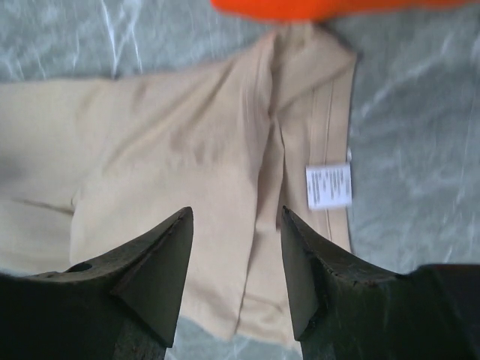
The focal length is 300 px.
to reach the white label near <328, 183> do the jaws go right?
yep
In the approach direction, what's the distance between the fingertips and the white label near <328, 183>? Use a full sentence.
For the fingertips to be even with the white label near <328, 183>, the arm must advance 2.1 inches.
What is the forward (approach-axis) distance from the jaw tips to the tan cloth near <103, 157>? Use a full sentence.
To be level with the tan cloth, the gripper must still advance 3.9 inches.
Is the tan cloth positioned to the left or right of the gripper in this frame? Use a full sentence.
To reach the tan cloth, the hand has to go left.
